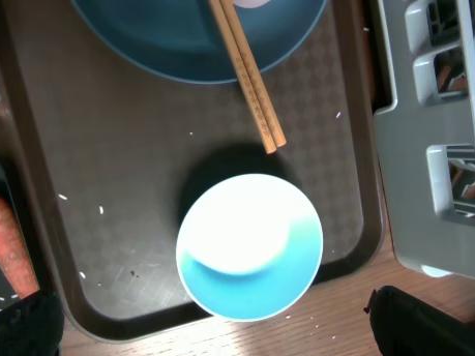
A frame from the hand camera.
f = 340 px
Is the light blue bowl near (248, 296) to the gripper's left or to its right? right
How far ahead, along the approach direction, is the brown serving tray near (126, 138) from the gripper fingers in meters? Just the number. 0.200
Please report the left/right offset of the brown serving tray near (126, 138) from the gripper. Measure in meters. left: 0.072
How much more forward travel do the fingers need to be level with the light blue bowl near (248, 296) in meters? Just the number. 0.151
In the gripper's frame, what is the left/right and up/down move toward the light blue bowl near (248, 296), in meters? right: 0.031, down: 0.143
